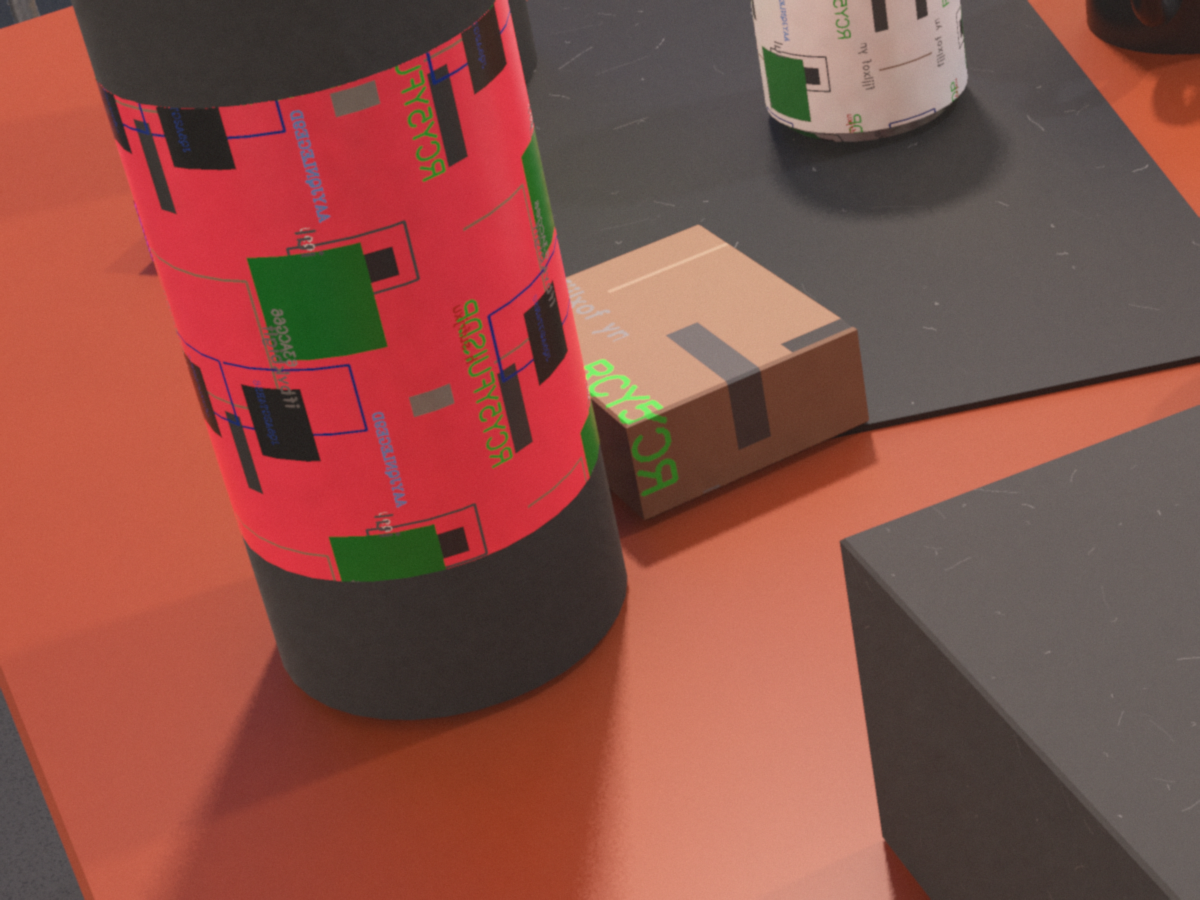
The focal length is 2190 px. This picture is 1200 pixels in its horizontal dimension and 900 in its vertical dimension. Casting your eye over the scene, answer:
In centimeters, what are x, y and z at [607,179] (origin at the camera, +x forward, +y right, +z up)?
(73.6, 0.3, 9.1)

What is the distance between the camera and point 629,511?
56.9 cm

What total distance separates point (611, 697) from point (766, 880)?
0.241 feet

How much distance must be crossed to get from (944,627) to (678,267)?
24.5 centimetres

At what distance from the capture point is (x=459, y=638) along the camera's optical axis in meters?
0.49

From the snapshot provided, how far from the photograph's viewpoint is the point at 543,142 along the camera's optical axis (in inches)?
30.36

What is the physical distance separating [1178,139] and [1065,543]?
0.33m

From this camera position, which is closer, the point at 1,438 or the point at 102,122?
the point at 1,438

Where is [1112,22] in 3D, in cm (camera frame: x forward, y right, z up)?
(75.6, 17.6, 14.7)

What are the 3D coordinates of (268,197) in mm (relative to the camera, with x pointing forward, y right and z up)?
(437, -66, 50)

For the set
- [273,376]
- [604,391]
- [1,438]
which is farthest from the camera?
[1,438]

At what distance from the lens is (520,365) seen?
0.47 metres

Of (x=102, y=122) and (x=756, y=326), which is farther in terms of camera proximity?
(x=102, y=122)

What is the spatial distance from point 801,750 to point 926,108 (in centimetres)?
30.5

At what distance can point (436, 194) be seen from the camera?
0.45 metres

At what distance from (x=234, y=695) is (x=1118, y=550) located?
0.23 m

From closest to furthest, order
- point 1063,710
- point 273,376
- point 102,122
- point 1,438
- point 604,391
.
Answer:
point 1063,710 < point 273,376 < point 604,391 < point 1,438 < point 102,122

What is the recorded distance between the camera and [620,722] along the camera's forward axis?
497mm

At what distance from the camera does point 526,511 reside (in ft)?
1.60

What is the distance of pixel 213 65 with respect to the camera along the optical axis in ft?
1.39

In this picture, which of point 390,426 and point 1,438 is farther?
point 1,438

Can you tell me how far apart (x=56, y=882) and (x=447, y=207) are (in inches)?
45.32

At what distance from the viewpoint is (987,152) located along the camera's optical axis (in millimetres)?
703
